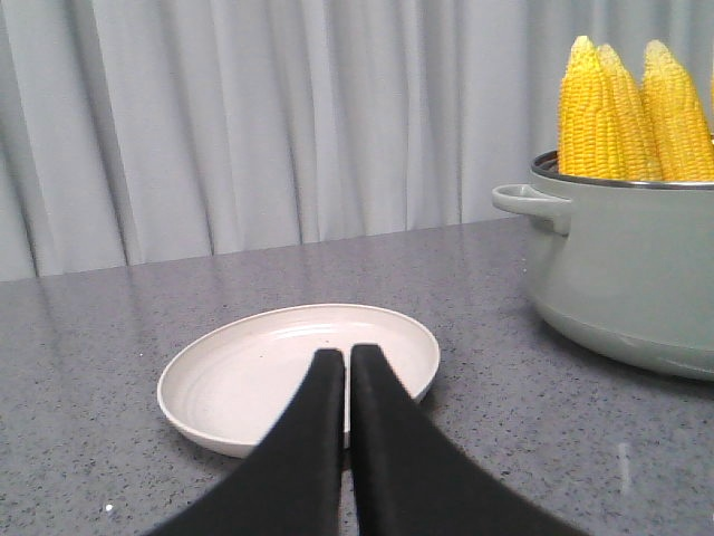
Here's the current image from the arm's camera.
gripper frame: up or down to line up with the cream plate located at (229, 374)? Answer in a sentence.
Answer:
To aim directly at the cream plate located at (229, 374), the end effector must shift, in its own frame, down.
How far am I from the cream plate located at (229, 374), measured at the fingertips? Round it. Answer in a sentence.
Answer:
From the end effector fingertips to the cream plate located at (229, 374) it is 32 cm.
